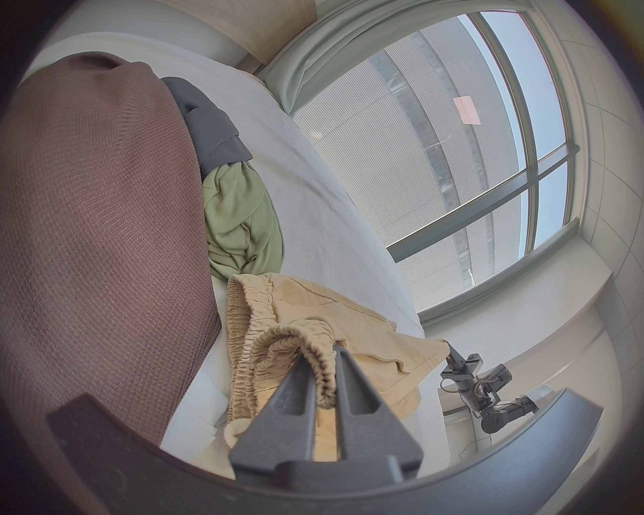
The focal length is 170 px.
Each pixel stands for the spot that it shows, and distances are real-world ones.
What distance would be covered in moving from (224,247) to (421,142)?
4.255ft

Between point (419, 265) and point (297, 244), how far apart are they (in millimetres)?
1532

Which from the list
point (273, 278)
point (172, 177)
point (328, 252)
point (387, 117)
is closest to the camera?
point (172, 177)

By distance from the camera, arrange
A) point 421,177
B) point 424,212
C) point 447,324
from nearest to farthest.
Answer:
1. point 421,177
2. point 424,212
3. point 447,324

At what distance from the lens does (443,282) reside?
5.121 ft

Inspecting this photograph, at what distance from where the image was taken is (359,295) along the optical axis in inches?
14.44

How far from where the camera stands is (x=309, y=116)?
2.764 ft

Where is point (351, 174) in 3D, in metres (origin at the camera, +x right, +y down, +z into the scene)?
(0.190, -0.553, 1.075)

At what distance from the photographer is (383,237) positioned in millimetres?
1386

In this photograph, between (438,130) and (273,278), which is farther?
(438,130)

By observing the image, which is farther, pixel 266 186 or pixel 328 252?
pixel 328 252

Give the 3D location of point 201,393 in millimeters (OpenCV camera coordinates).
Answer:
(-73, 81, 74)

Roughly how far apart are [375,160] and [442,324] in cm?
183.5

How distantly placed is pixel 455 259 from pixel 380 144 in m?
1.23

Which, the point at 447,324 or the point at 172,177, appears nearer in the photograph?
the point at 172,177

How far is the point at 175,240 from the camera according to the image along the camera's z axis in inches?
3.46

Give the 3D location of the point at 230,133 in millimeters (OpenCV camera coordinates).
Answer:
(-103, -140, 155)

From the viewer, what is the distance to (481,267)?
1.41 meters

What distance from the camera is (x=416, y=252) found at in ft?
4.41

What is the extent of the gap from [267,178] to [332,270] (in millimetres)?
194

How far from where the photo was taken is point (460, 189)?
3.513 feet

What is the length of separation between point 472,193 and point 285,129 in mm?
1458

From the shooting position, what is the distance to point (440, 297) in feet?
5.57
